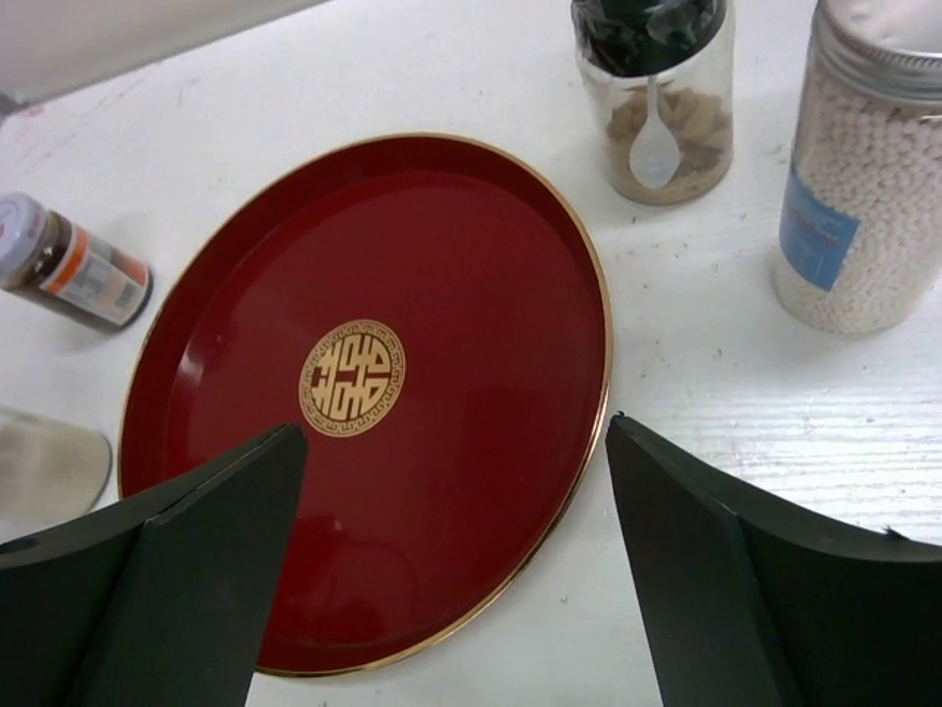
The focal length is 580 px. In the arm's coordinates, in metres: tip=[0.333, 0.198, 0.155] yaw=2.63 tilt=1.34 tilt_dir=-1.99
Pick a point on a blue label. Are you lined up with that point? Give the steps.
Blue label: at (816, 234)
Spot straight below the gripper: (563, 511)
Offset right in the image ≈ 0.108 m
Offset up in the image ≈ 0.075 m
Image right, in the arm's axes = (cos(yaw), sin(yaw)) = (cos(2.63), sin(2.63)) = (-0.872, 0.490)
Image up, in the arm's axes = (-sin(yaw), cos(yaw)) = (-0.490, -0.872)
Move = offset right * image right + offset up * image up = 0.108 * (-0.872, 0.490) + 0.075 * (-0.490, -0.872) = (-0.131, -0.012) m
Target = tip + move = (0.333, 0.198) + (-0.131, -0.012) = (0.202, 0.186) m
Length of the move = sqrt((-0.131)^2 + (-0.012)^2) = 0.132 m
Lined up (within 0.02 m)? 0.132 >= 0.02, so no
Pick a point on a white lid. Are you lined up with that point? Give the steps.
White lid: at (21, 212)
Spot straight below the gripper: (563, 511)
Offset right in the image ≈ -0.308 m
Offset up in the image ≈ 0.194 m
Image right, in the arm's axes = (cos(yaw), sin(yaw)) = (cos(2.63), sin(2.63)) = (-0.872, 0.490)
Image up, in the arm's axes = (-sin(yaw), cos(yaw)) = (-0.490, -0.872)
Move = offset right * image right + offset up * image up = -0.308 * (-0.872, 0.490) + 0.194 * (-0.490, -0.872) = (0.174, -0.320) m
Target = tip + move = (0.333, 0.198) + (0.174, -0.320) = (0.507, -0.122) m
Length of the move = sqrt(0.174^2 + (-0.320)^2) = 0.364 m
Lined up (within 0.02 m)? 0.364 >= 0.02, so no
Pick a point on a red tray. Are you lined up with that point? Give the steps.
Red tray: at (404, 302)
Spot straight below the gripper: (563, 511)
Offset right in the image ≈ -0.086 m
Offset up in the image ≈ 0.129 m
Image right, in the arm's axes = (cos(yaw), sin(yaw)) = (cos(2.63), sin(2.63)) = (-0.872, 0.490)
Image up, in the arm's axes = (-sin(yaw), cos(yaw)) = (-0.490, -0.872)
Move = offset right * image right + offset up * image up = -0.086 * (-0.872, 0.490) + 0.129 * (-0.490, -0.872) = (0.012, -0.155) m
Target = tip + move = (0.333, 0.198) + (0.012, -0.155) = (0.345, 0.043) m
Length of the move = sqrt(0.012^2 + (-0.155)^2) = 0.155 m
Lined up (within 0.02 m)? 0.155 >= 0.02, so no
